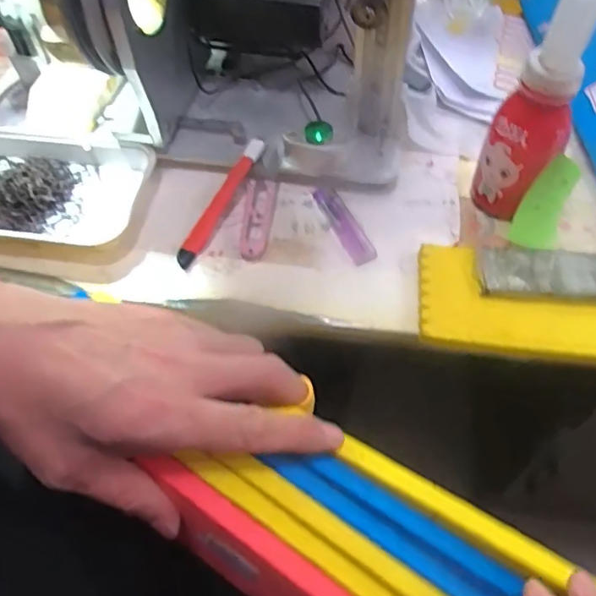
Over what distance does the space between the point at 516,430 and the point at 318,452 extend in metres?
0.469

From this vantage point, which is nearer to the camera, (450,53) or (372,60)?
(372,60)

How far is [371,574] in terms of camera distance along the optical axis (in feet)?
0.988

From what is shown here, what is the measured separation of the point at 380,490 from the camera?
12.21 inches

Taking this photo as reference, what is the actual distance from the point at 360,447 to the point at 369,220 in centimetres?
19.0

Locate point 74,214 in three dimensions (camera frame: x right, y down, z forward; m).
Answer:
(-0.177, -0.070, 0.450)

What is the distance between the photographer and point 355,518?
0.309 meters

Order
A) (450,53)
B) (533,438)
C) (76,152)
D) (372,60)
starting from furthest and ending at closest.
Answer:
(533,438) → (450,53) → (76,152) → (372,60)

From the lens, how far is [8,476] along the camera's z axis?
324 millimetres

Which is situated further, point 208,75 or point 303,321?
point 208,75

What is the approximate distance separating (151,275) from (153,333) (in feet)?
0.391

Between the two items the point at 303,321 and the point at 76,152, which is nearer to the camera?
the point at 303,321

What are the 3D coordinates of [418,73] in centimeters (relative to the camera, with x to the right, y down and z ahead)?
(11.6, -21.5, 48.8)

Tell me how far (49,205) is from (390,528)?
1.123ft

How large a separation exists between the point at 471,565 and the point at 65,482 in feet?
0.677

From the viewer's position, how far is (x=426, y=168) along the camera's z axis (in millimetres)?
457

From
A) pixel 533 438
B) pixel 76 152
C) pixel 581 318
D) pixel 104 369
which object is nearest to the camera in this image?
pixel 104 369

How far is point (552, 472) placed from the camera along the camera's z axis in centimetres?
77.4

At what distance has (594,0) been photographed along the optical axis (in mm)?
285

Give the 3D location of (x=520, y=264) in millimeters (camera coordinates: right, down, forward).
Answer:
(161, -26, 380)

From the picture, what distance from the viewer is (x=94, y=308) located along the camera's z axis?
0.310 m

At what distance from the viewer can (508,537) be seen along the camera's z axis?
288 mm

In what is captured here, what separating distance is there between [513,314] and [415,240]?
9.4 centimetres
